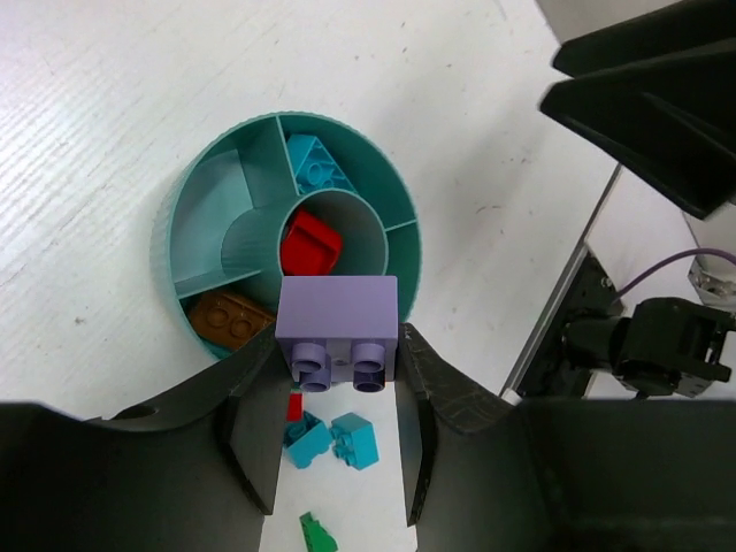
Can you estimate how wide the purple brick at (336, 321) actually is (millimeters)?
Answer:
~31 mm.
which is deeper the blue brick at (353, 436) or the red lego at (311, 246)
Answer:
The blue brick.
